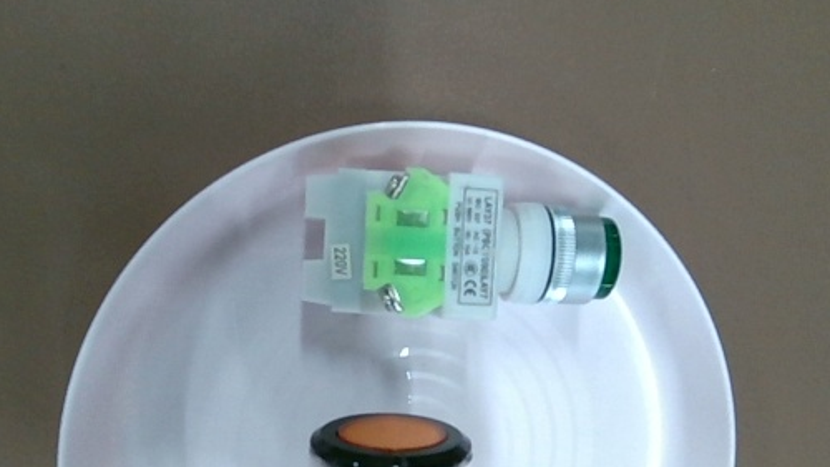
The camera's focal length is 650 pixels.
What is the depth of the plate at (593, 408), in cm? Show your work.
Physical span ≈ 17.6 cm
Edge pixels: (72, 376), (726, 366)
Span in the image = √((726 - 72)² + (376 - 366)²) = 654 px
Depth = focal length · physical span / span in the image = 650 · 17.6 / 654 = 17.5 cm
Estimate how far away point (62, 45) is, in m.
0.166
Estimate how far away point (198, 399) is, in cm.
17.4
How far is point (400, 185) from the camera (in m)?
0.156
